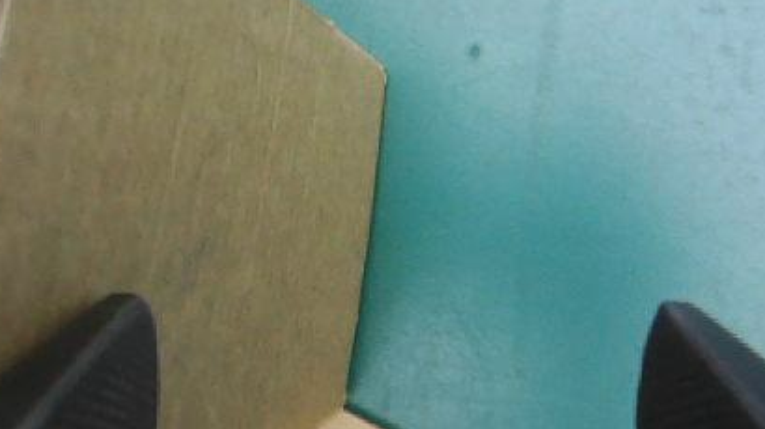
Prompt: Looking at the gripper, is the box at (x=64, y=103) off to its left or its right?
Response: left

